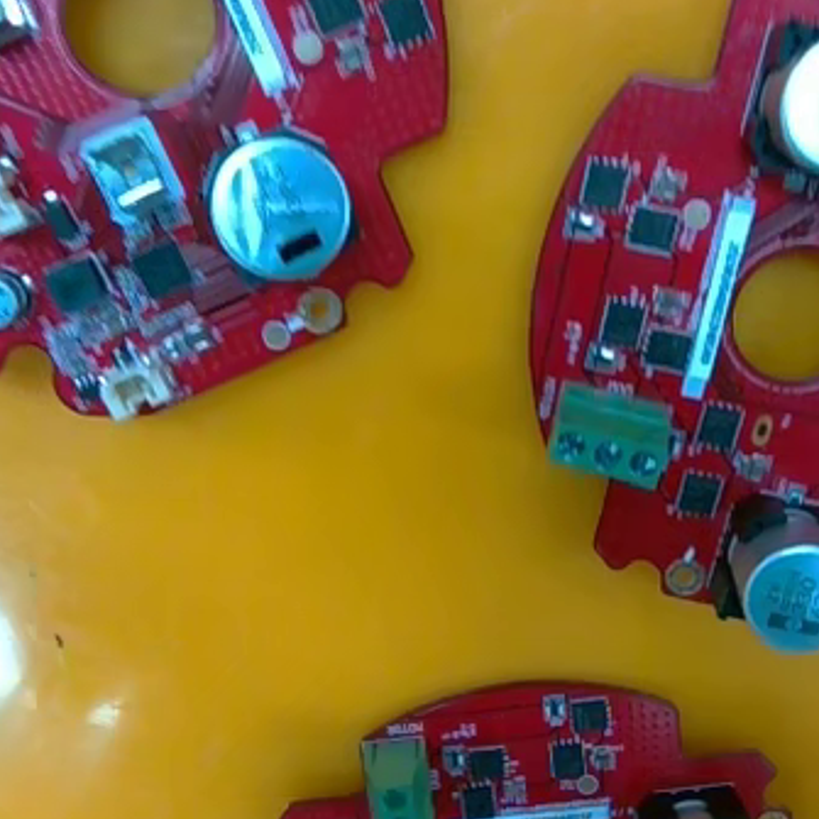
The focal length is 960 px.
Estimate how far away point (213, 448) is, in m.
0.14
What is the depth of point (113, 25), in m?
0.12
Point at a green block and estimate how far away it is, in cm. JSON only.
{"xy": [619, 438], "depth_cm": 12.7}
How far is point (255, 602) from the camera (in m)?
0.15
